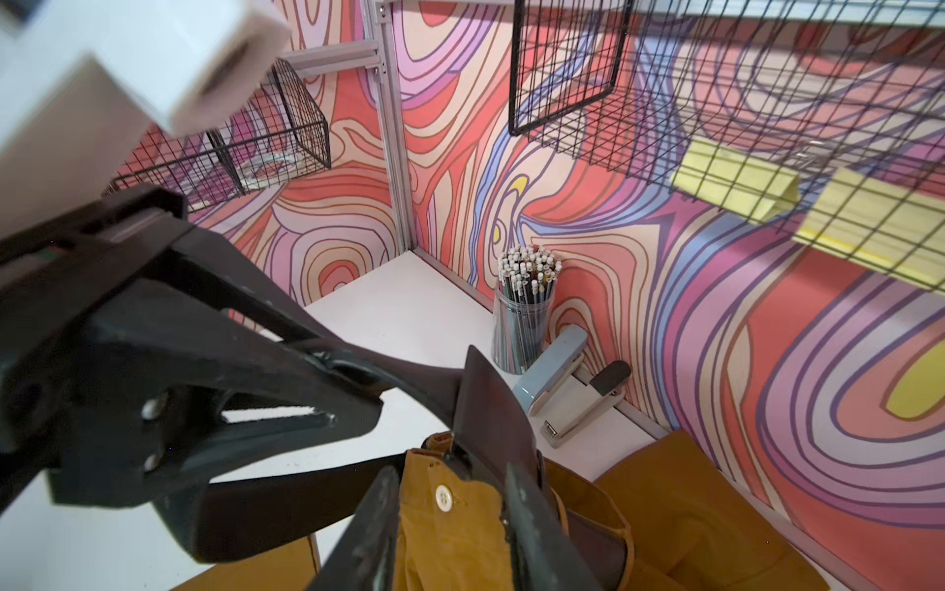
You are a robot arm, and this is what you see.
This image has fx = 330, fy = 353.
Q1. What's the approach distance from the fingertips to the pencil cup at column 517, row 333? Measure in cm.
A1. Around 35.5 centimetres to go.

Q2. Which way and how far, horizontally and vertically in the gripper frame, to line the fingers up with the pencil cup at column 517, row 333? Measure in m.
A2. It's 0.086 metres right and 0.180 metres down.

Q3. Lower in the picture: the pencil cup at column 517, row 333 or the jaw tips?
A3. The jaw tips are lower in the picture.

